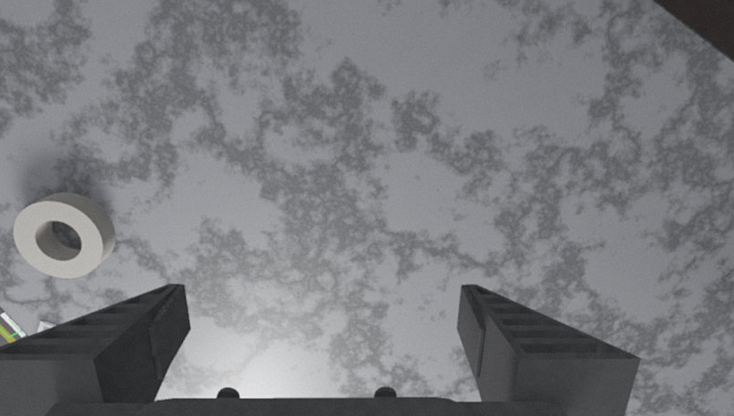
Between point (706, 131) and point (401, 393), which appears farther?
point (401, 393)

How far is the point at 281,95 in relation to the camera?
0.986 ft

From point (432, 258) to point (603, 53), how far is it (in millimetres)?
192

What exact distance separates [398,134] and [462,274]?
0.129 m

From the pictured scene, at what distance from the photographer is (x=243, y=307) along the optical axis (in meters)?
0.359

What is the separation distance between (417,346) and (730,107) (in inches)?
11.88

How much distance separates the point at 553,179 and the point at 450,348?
0.552 feet

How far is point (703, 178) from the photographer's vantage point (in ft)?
1.107

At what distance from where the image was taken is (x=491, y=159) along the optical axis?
0.324 m

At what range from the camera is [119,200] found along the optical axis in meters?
0.322

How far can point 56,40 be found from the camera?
0.281m

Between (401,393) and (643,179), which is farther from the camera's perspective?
(401,393)

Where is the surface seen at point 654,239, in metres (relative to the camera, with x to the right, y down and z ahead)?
(0.234, 0.026, 0.354)

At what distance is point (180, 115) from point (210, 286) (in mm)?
137

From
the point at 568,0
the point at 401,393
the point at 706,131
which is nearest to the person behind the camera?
the point at 568,0

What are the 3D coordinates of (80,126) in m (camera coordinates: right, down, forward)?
(-0.200, -0.057, 0.301)

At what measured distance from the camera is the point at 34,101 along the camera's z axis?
0.964 feet

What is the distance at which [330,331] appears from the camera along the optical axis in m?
0.371

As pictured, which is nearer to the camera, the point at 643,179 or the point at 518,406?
the point at 518,406

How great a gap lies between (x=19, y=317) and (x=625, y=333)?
0.513 meters

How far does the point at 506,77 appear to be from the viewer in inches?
11.94

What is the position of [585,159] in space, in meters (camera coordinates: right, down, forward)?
(0.164, -0.037, 0.327)

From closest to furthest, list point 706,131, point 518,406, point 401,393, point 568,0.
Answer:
point 518,406 → point 568,0 → point 706,131 → point 401,393
